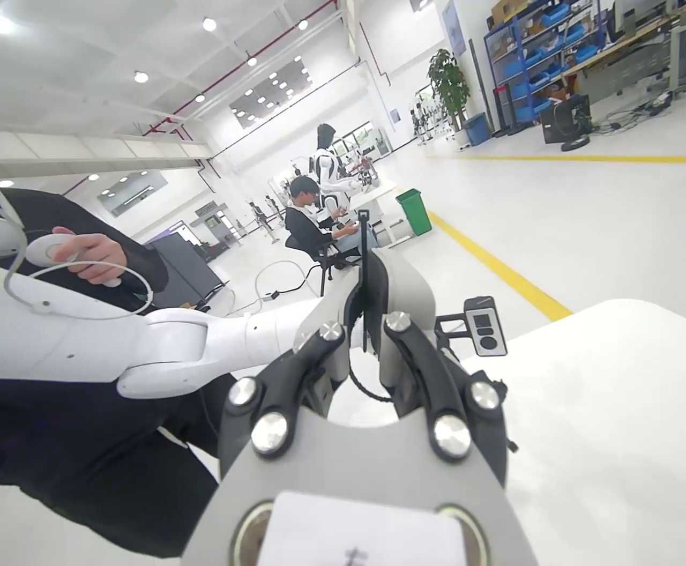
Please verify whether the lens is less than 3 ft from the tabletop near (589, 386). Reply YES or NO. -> YES
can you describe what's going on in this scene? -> it's a bright, open indoor workspace seen from just behind a robot gripper, with a white robot arm reaching in from the left. someone in dark clothes is close by on the left, and farther back a person sits in a chair near a black and white humanoid robot. there are shelves with blue bins and a potted plant off to the right.
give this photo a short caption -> robot gripper's view of a bright robotics workspace
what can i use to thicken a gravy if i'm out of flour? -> cornstarch mixed with cold water
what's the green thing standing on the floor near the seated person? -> it looks like a green bin.
